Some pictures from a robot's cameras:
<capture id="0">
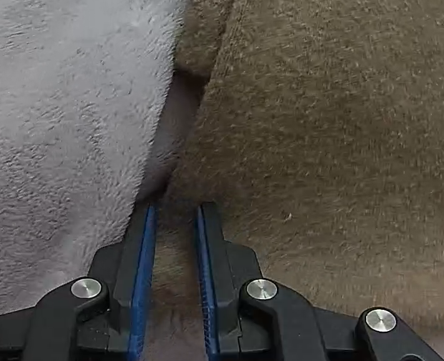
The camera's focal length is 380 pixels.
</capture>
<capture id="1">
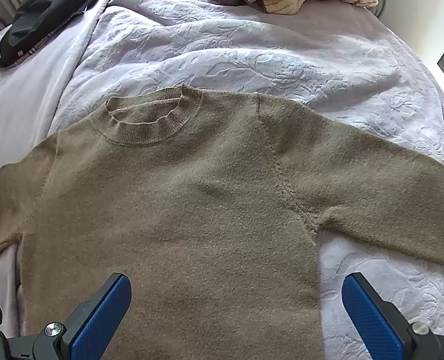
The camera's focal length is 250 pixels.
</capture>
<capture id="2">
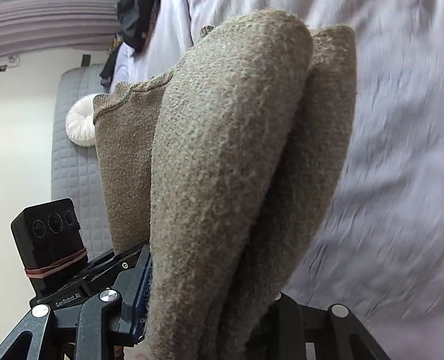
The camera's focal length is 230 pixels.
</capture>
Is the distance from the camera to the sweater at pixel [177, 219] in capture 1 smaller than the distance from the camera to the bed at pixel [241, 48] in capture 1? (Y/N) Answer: Y
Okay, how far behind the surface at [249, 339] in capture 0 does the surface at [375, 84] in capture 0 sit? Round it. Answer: 5 centimeters
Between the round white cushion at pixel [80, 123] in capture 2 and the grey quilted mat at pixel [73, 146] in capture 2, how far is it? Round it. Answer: 18 centimeters
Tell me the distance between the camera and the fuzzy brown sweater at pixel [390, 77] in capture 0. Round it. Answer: 13 centimeters
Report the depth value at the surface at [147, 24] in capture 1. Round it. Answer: 46 centimeters
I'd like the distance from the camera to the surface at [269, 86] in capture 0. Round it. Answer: 12 centimeters
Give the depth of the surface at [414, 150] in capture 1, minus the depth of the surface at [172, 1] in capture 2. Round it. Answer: -24 centimeters
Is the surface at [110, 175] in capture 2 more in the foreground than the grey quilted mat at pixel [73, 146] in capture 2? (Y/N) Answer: Y
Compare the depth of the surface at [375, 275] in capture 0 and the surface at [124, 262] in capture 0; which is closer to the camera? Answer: the surface at [124, 262] in capture 0
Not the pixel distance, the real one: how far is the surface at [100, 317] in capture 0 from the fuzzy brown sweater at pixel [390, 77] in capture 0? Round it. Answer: 12 centimeters
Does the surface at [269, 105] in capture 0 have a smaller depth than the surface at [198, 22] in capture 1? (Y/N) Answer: Y
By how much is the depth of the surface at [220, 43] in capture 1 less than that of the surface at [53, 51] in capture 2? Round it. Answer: 125 centimeters
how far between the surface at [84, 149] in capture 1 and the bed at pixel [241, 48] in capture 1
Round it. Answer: 30 centimeters
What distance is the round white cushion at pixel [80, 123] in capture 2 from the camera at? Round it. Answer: 134 centimeters
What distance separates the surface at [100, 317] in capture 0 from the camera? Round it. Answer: 8 centimeters
